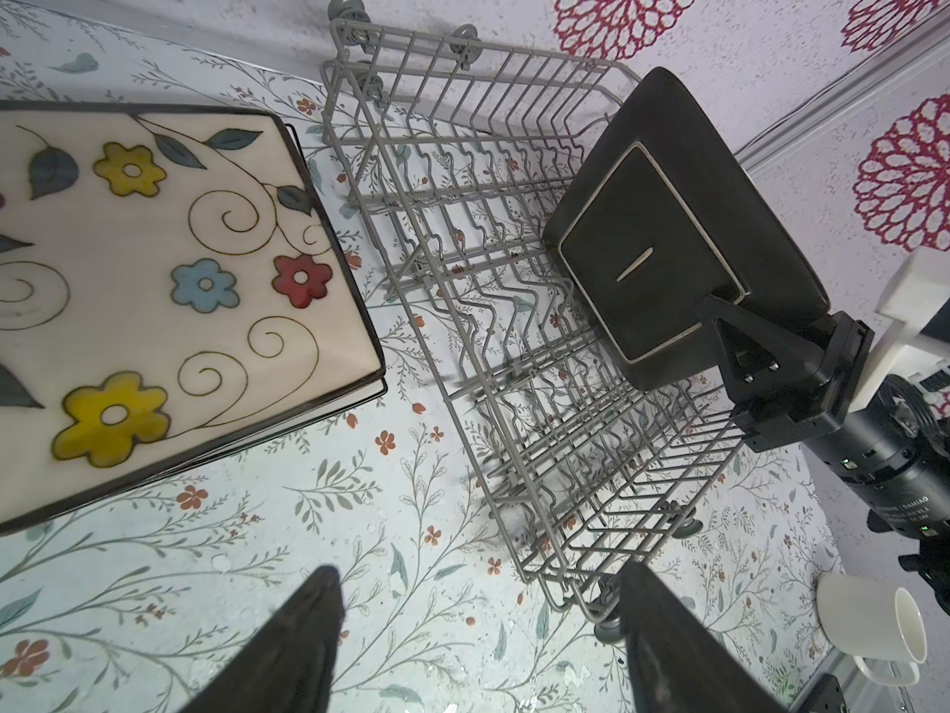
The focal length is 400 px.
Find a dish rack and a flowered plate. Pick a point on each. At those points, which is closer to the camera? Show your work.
Dish rack: at (466, 123), depth: about 47.3 cm
Flowered plate: at (159, 328), depth: about 23.9 cm
Compare the depths: 23.9 < 47.3
Closer to the camera: flowered plate
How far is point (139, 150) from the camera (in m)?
0.257
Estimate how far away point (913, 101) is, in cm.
59.1
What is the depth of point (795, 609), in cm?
55.1
